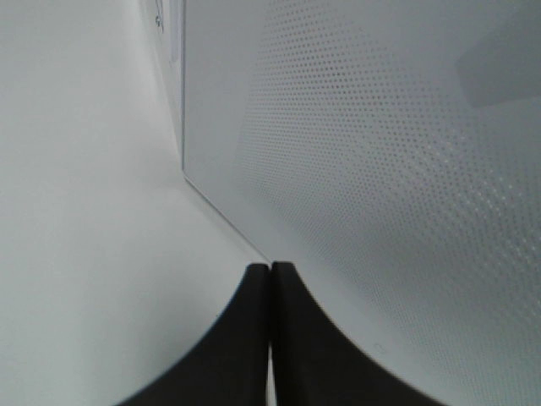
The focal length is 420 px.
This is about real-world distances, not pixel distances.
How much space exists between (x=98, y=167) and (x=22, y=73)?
0.353ft

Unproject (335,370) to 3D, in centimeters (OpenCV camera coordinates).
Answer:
(1.1, 3.0, 6.8)

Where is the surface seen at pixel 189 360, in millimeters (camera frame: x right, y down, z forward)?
(-13, 30, 71)

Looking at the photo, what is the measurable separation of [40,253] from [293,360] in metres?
0.257

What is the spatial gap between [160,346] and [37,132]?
184 mm

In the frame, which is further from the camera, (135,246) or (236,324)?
(135,246)

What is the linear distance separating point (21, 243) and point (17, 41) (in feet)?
0.596

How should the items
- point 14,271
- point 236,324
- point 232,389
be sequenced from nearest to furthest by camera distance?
point 232,389 → point 236,324 → point 14,271

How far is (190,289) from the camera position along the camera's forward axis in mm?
283

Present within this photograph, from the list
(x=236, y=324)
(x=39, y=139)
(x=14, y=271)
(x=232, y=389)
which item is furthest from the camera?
(x=39, y=139)

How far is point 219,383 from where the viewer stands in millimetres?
64

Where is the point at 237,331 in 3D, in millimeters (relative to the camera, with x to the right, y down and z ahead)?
(-6, 29, 82)

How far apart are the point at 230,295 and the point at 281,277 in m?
0.191

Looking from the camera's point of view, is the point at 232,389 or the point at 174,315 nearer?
the point at 232,389

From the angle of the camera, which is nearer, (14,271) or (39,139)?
(14,271)

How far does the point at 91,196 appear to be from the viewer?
301 mm

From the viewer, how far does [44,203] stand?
0.958ft

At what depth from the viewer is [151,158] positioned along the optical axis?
32.4 centimetres

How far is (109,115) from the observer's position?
1.099 feet

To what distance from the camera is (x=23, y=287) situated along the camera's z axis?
0.868ft

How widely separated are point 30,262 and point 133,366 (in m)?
0.095

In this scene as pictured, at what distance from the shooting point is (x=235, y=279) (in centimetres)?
29.2

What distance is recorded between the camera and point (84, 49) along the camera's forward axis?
14.23 inches
